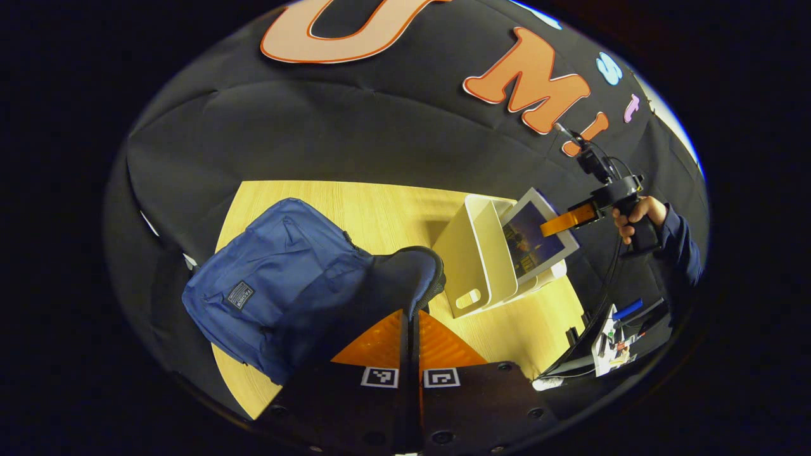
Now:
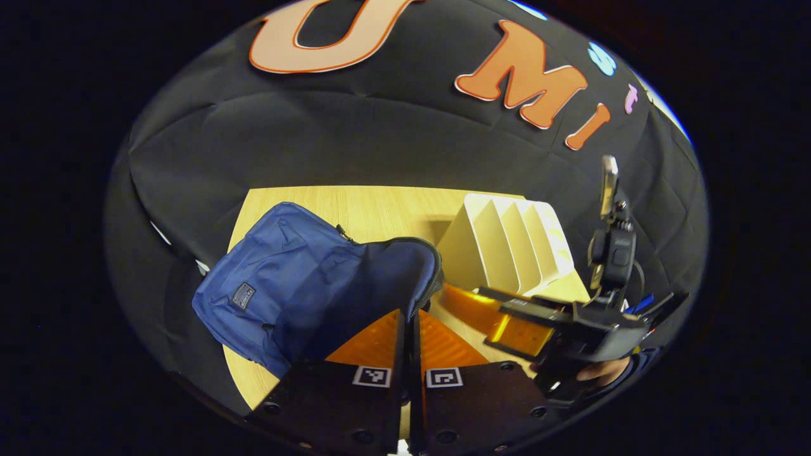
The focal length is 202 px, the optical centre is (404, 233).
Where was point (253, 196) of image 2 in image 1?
[245, 189]
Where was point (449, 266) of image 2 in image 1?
[448, 268]
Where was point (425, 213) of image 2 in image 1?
[421, 212]
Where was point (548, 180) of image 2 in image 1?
[542, 185]
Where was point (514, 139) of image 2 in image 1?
[513, 142]
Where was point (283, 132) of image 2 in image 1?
[283, 123]
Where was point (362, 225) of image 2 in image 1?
[358, 222]
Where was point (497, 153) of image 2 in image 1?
[495, 156]
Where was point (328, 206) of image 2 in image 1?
[323, 201]
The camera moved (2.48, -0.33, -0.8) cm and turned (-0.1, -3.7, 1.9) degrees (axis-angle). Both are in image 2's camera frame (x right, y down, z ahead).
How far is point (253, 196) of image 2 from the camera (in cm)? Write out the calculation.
In image 1: (245, 189)
Lens distortion: too large to triangulate
Depth ≈ 46.7 cm
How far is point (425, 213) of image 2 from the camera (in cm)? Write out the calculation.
In image 1: (421, 212)
Lens distortion: small
With the camera's turn undone = (421, 212) rotated by (0.1, 3.7, -1.9) degrees = (434, 211)
Parallax in x = 434 − 425 = 9 px, too small to triangulate
Depth ≈ 61.7 cm
